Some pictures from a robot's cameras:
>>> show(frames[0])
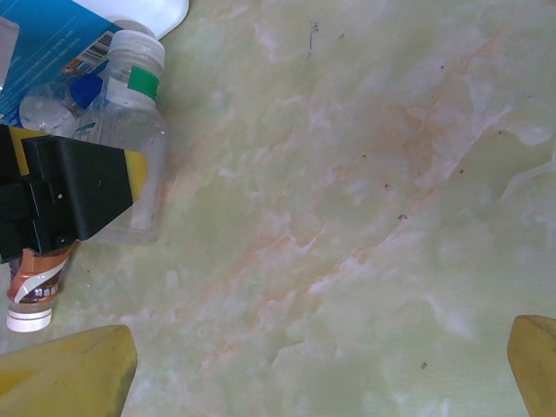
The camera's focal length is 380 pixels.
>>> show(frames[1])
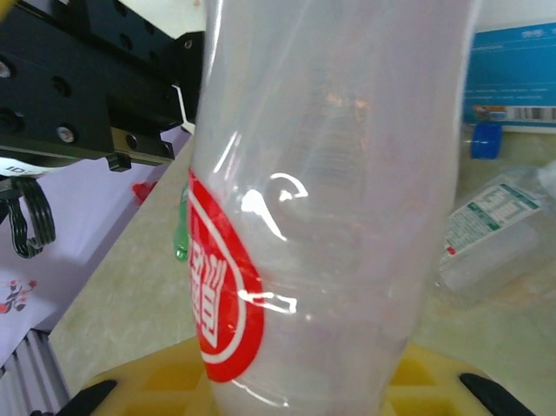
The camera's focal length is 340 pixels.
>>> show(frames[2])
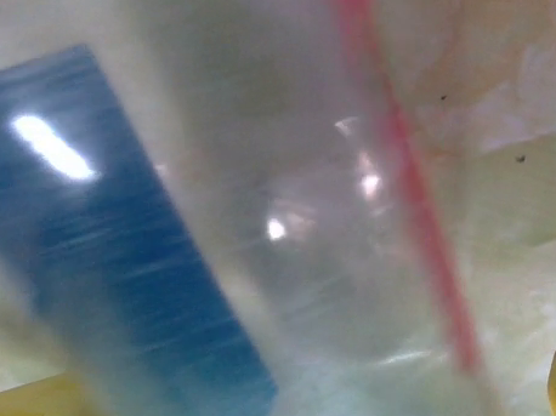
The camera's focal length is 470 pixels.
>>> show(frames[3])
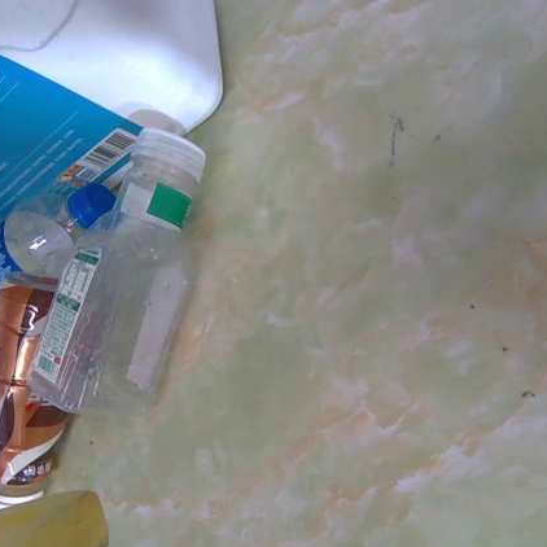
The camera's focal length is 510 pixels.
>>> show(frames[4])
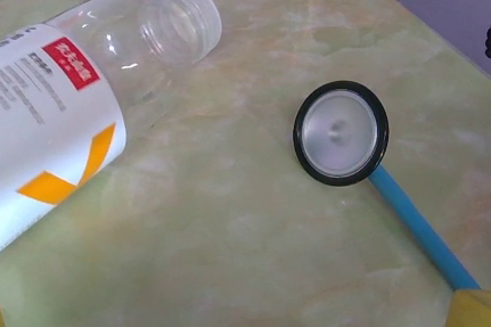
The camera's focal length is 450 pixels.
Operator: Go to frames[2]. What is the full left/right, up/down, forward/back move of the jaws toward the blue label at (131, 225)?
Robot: left by 48 millimetres, up by 21 millimetres, forward by 22 millimetres
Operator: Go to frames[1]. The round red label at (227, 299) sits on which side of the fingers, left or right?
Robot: left
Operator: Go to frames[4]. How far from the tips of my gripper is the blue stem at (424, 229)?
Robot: 114 millimetres
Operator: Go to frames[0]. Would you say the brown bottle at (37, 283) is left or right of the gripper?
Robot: left
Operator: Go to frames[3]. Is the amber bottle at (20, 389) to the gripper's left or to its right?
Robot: left
